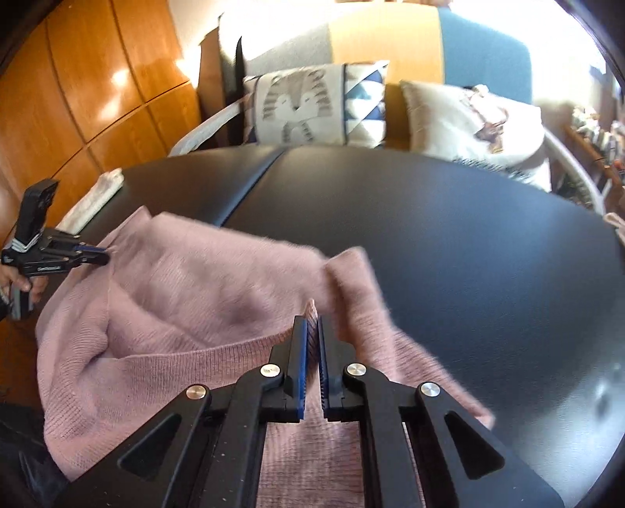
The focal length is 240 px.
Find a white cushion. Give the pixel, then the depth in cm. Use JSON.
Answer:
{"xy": [473, 117], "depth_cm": 46.9}

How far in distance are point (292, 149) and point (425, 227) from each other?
26.1 centimetres

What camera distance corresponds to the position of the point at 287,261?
0.178 meters

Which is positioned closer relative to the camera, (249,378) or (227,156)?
(249,378)

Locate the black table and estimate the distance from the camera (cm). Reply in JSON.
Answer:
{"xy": [449, 242], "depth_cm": 21.2}

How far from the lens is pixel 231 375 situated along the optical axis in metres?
0.124

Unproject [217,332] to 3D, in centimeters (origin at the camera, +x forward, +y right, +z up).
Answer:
(14.9, -6.1, -4.7)

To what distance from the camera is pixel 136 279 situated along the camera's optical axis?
0.191 m

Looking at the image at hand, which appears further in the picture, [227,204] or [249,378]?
[227,204]

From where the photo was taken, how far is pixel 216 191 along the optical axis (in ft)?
1.102

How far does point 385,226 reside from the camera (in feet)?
0.778

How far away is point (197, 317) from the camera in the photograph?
158 mm

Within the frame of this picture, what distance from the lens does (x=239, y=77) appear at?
0.799 metres

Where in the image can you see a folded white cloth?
(93, 199)

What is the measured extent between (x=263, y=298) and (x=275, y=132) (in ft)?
2.471

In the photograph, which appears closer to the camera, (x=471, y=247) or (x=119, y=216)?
(x=471, y=247)

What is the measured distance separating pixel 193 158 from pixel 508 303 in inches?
23.13

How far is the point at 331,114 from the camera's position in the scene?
0.645 metres

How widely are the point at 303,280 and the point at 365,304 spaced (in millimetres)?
45

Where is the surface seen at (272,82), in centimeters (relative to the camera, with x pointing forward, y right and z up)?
(66.3, -12.6, 62.3)
